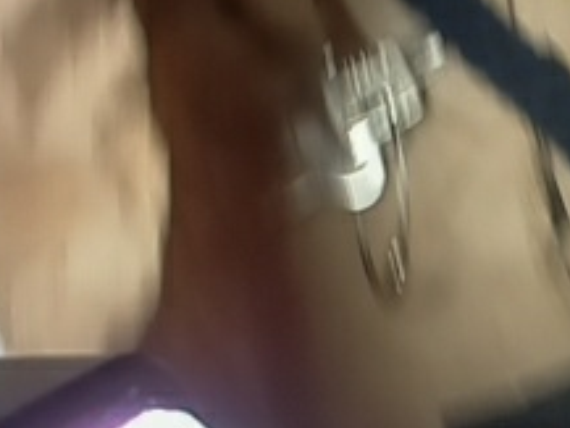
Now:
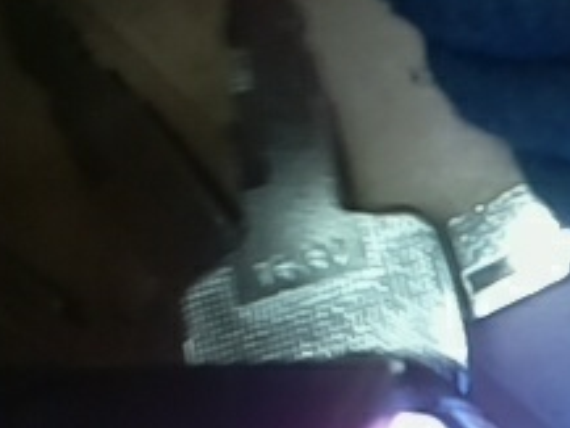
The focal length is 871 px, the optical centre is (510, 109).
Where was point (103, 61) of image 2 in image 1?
[262, 12]
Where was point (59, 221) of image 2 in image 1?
[254, 74]
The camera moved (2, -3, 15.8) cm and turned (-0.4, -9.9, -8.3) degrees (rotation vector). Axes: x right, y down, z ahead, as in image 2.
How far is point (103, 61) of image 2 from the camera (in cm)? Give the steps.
Match in image 1: (262, 12)
Lens distortion: too large to triangulate
Depth by eye ≈ 8.9 cm
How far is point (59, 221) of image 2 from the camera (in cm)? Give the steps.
Match in image 1: (254, 74)
Lens distortion: too large to triangulate
Depth by eye ≈ 8.8 cm
